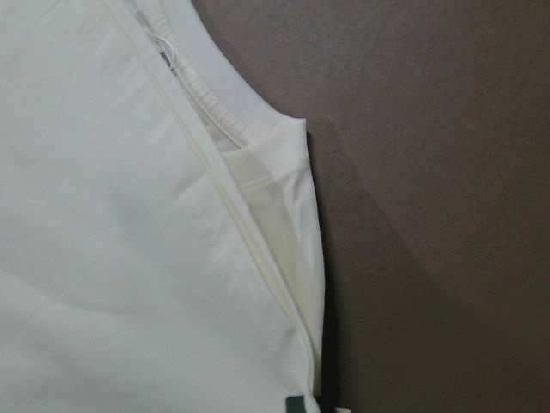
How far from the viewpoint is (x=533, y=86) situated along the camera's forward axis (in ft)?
0.610

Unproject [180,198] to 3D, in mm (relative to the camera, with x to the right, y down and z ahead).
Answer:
(-53, -4, 219)

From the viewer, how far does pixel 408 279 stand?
0.188 metres

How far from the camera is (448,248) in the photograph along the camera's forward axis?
0.186m

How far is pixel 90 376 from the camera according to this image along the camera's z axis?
21.7 centimetres

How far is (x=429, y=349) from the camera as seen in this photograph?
0.598 feet

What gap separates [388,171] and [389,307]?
66mm

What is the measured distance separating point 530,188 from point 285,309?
125 millimetres

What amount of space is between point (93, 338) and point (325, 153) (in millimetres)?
163

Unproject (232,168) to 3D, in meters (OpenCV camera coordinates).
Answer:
(-0.023, -0.020, 0.212)

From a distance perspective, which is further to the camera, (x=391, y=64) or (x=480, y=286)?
(x=391, y=64)

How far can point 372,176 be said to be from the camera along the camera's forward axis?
0.649 feet

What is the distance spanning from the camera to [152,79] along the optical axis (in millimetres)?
231

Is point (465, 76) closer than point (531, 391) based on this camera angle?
No

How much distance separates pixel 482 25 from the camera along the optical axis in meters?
0.195

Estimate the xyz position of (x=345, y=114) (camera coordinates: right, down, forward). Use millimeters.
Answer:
(36, -46, 205)

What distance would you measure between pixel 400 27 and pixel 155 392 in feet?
0.744

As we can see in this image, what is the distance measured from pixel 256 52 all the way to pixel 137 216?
11.3 centimetres

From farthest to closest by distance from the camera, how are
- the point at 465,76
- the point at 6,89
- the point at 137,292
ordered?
the point at 6,89 → the point at 137,292 → the point at 465,76

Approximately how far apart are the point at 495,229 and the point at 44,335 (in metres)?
0.248

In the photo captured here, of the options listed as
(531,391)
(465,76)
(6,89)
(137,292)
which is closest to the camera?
(531,391)

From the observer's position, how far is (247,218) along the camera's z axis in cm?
20.3

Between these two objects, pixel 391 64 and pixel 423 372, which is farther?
pixel 391 64
